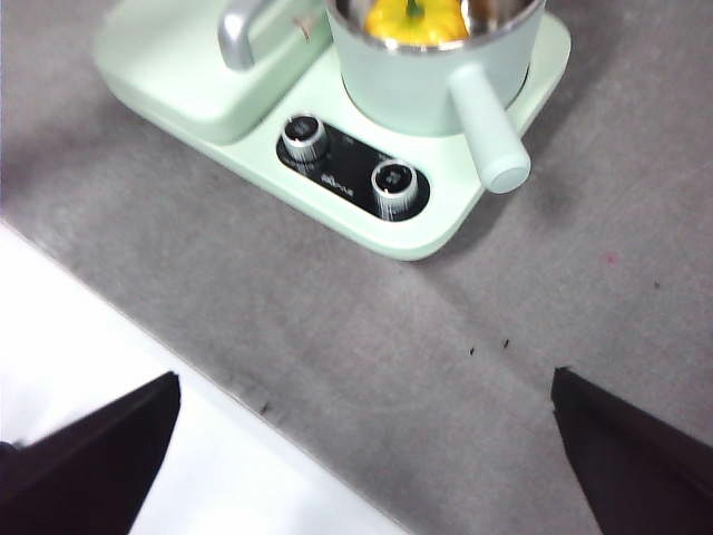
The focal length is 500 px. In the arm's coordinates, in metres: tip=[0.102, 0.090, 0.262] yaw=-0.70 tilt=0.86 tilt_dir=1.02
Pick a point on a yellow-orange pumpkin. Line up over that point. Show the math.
Yellow-orange pumpkin: at (414, 20)
Going straight down, the gripper lands at: (424, 477)
Error right in the picture ≈ 0.012 m
Error up in the picture ≈ 0.302 m
Picture right, in the arm's axes = (cos(yaw), sin(yaw)) = (cos(-0.70), sin(-0.70)) = (0.765, -0.644)
Picture up, in the arm's axes = (-sin(yaw), cos(yaw)) = (0.644, 0.765)
Move = error right · picture right + error up · picture up = 0.012 · (0.765, -0.644) + 0.302 · (0.644, 0.765) = (0.204, 0.223) m
Goal = tip + move = (0.102, 0.090) + (0.204, 0.223) = (0.306, 0.313) m
Distance to move = √(0.204² + 0.223²) = 0.302 m
Lined up before moving (within 0.02 m)? 0.302 ≥ 0.02, so no
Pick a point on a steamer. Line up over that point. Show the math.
Steamer: at (429, 78)
Going straight down, the gripper lands at: (424, 477)
Error right in the picture ≈ 0.020 m
Error up in the picture ≈ 0.235 m
Picture right, in the arm's axes = (cos(yaw), sin(yaw)) = (cos(-0.70), sin(-0.70)) = (0.765, -0.644)
Picture up, in the arm's axes = (-sin(yaw), cos(yaw)) = (0.644, 0.765)
Move = error right · picture right + error up · picture up = 0.020 · (0.765, -0.644) + 0.235 · (0.644, 0.765) = (0.167, 0.167) m
Goal = tip + move = (0.102, 0.090) + (0.167, 0.167) = (0.269, 0.257) m
Distance to move = √(0.167² + 0.167²) = 0.236 m
Lined up before moving (within 0.02 m)? 0.236 ≥ 0.02, so no
